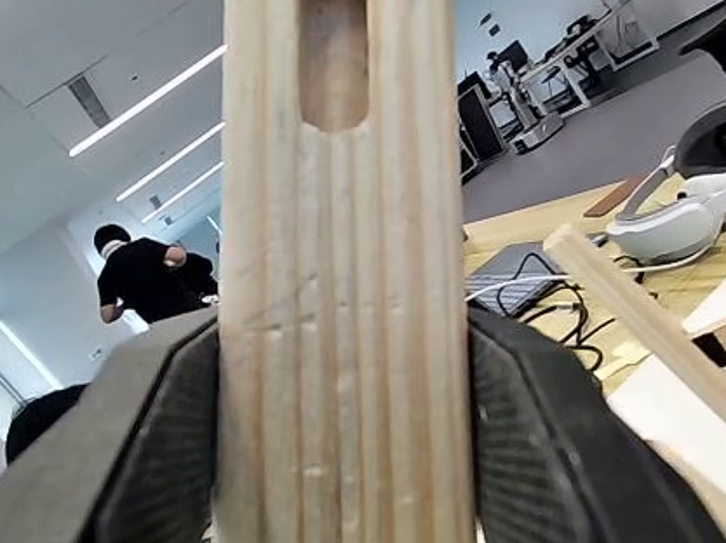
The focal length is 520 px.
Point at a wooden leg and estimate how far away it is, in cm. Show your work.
Pixel: (345, 529)
Edges: (225, 294), (460, 294)
Span in pixels = 460 - 225 = 235 px
Physical span ≈ 3.6 cm
Depth = focal length · physical span / span in pixels = 520 · 3.6 / 235 = 8.0 cm
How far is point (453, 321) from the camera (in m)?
0.081
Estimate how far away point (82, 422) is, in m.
0.063
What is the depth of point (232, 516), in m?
0.077
